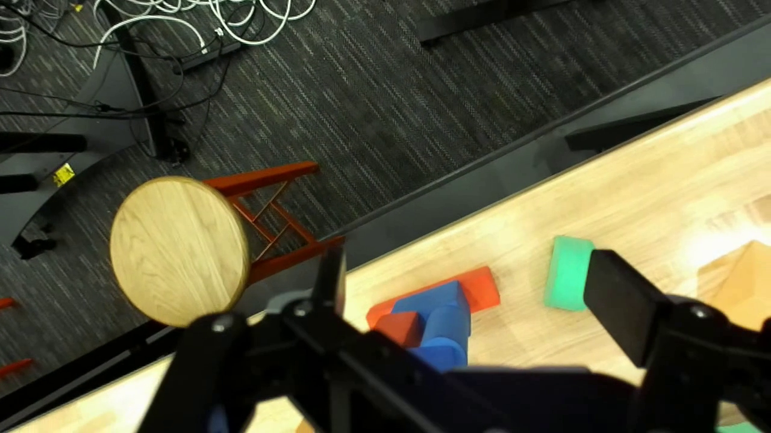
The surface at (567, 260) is 3.7 cm above the table.
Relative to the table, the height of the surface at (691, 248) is 0.0 cm.
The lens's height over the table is 51.9 cm.
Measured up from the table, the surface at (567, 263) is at 3.9 cm.
